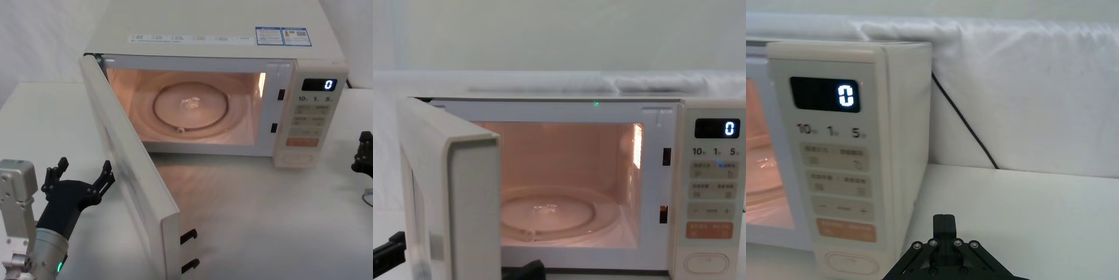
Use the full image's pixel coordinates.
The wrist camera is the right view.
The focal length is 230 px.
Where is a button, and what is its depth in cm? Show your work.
Pixel: (850, 262)
Edge pixels: (825, 259), (879, 267)
Size in the image = √((879 - 825)² + (267 - 259)²) = 55 px
Real size ≈ 5.8 cm
Distance = focal length · real size / size in the image = 230 · 5.8 / 55 = 24.3 cm
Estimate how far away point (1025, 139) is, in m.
0.476
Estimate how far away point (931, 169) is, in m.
0.509
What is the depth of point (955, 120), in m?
0.477
